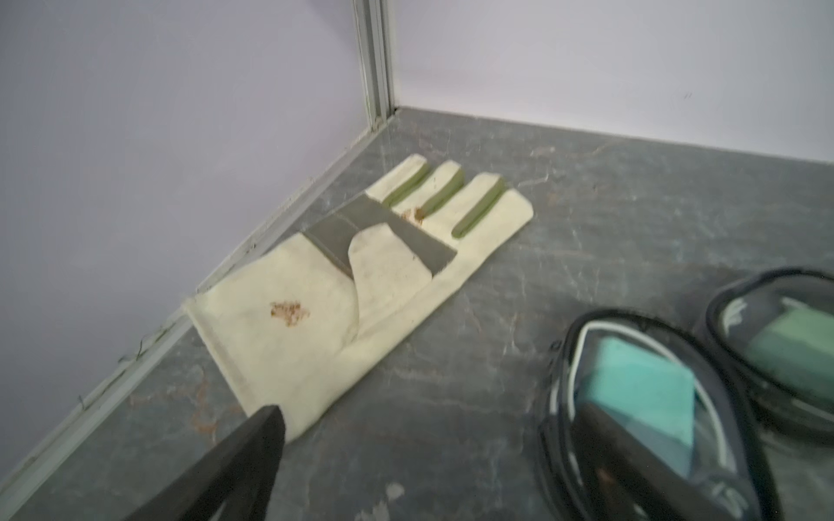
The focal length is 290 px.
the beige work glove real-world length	0.264 m.
